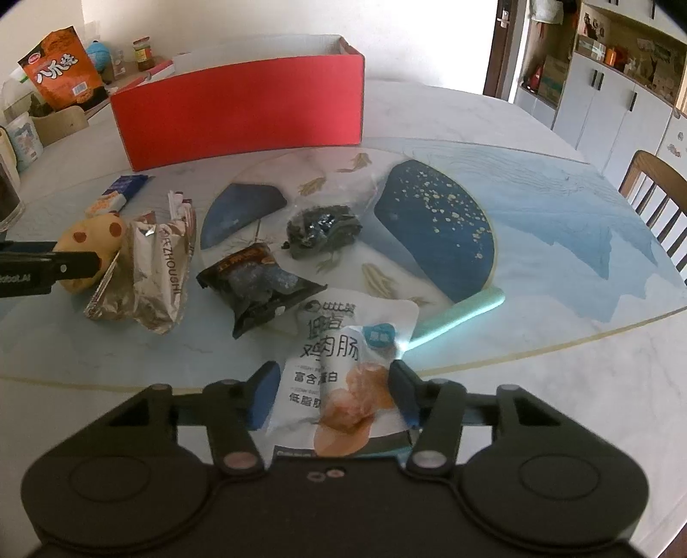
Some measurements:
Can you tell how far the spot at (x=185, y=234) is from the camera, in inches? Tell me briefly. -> Looking through the camera, the spot at (x=185, y=234) is about 7.6 in away.
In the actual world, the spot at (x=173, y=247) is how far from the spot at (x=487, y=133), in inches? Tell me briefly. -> The Euclidean distance from the spot at (x=173, y=247) to the spot at (x=487, y=133) measures 17.0 in.
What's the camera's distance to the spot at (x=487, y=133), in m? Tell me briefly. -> The range from the camera to the spot at (x=487, y=133) is 0.385 m.
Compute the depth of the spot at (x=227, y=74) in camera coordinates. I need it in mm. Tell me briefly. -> Measured from the camera, the spot at (x=227, y=74) is 244 mm away.
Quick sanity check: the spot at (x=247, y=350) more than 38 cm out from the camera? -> No.
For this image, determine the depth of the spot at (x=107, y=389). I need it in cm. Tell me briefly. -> The z-distance from the camera to the spot at (x=107, y=389) is 15.5 cm.
